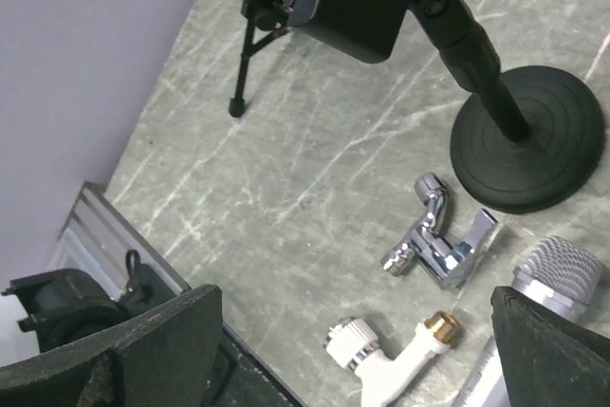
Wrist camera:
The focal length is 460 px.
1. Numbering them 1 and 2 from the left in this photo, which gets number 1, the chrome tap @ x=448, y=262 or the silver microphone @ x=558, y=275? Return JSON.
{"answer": "the chrome tap"}
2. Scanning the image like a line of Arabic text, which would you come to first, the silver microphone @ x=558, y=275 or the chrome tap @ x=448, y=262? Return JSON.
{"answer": "the silver microphone"}
